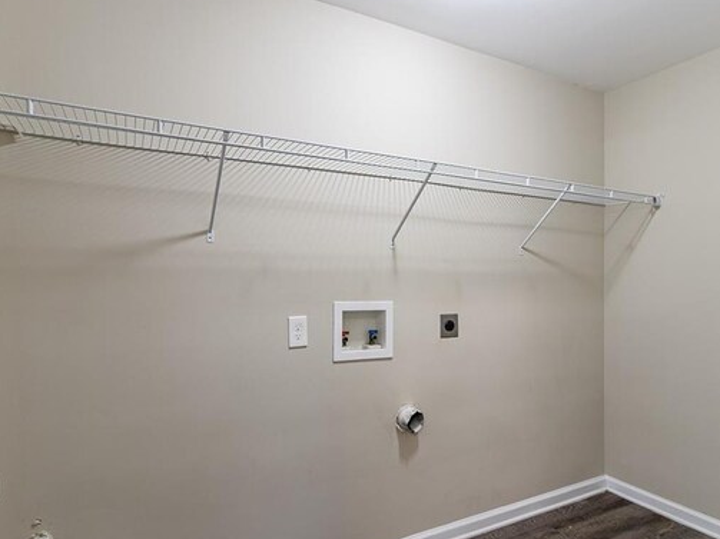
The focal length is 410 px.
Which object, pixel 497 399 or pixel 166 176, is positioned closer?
pixel 166 176

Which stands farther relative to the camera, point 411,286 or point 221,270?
point 411,286

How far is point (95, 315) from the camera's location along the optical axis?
1.34 m

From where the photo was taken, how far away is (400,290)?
184cm

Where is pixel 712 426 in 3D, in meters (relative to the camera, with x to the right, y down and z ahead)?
(1.73, 0.77, 1.98)

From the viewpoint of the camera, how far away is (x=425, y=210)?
1.90m

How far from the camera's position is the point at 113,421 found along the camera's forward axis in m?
1.36

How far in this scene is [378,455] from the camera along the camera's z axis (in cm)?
178

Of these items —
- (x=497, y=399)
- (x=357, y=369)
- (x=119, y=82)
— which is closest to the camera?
(x=119, y=82)

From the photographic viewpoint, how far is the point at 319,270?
1.68 m

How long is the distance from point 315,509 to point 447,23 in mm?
2145

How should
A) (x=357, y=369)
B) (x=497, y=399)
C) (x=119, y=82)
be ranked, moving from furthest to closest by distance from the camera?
1. (x=497, y=399)
2. (x=357, y=369)
3. (x=119, y=82)

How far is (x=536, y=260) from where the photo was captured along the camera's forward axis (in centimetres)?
222

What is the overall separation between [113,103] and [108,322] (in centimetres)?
72

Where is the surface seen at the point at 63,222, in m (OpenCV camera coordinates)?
(-0.93, -0.15, 1.31)

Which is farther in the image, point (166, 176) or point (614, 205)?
point (614, 205)

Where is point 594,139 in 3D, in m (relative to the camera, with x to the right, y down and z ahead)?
(1.39, -0.77, 2.46)

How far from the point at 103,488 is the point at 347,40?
6.22 feet

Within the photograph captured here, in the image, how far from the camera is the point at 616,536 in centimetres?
194

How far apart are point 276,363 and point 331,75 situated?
46.6 inches

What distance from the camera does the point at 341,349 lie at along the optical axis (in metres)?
1.71

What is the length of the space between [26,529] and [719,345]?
114 inches

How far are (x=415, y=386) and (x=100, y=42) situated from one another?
1745mm
